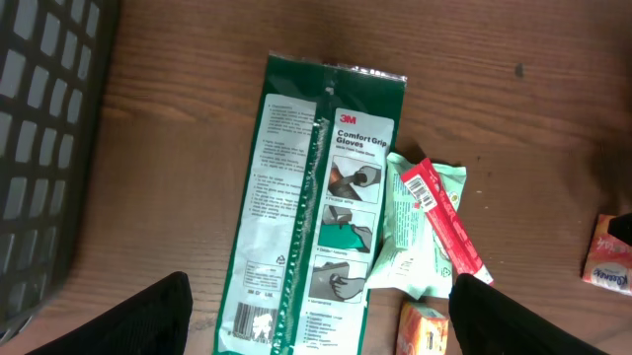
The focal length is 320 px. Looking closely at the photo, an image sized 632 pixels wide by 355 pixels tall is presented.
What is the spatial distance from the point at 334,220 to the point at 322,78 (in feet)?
0.456

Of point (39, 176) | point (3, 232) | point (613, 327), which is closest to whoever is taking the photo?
point (3, 232)

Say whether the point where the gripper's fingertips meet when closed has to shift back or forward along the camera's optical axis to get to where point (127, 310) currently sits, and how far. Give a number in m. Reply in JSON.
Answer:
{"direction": "back", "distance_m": 0.023}

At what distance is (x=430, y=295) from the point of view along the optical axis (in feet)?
0.999

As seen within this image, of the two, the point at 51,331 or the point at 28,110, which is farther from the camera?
the point at 51,331

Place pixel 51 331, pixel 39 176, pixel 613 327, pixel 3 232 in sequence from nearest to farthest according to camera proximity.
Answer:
pixel 3 232, pixel 39 176, pixel 51 331, pixel 613 327

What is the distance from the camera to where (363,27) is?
0.333 meters

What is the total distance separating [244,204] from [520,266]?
288 millimetres

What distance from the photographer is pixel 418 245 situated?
0.286m

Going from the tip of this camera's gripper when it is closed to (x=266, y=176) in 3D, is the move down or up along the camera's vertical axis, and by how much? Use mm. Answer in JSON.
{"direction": "up", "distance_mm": 36}

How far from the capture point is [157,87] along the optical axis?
0.308 metres

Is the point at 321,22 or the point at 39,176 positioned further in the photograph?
the point at 321,22

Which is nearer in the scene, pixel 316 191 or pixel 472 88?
pixel 316 191

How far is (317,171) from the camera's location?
0.302 metres

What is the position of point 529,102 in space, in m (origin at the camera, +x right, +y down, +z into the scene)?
(0.229, -0.083, 0.344)

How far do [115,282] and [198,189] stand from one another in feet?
0.369

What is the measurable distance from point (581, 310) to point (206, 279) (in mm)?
383

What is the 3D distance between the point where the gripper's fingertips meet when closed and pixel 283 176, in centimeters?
21.0

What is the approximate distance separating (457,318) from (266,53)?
0.298 meters

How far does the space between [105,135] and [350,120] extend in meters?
0.233

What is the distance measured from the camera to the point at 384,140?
31.5cm

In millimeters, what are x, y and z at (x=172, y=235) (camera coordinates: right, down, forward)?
(-137, 53, 299)

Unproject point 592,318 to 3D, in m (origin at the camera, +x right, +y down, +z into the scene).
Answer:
(0.286, 0.146, 0.332)

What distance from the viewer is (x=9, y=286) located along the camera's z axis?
0.209 metres

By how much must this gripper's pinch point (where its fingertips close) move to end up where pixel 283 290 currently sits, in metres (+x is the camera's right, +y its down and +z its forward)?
(-0.030, 0.067, 0.193)

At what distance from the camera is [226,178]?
0.307 meters

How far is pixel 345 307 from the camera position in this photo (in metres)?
0.295
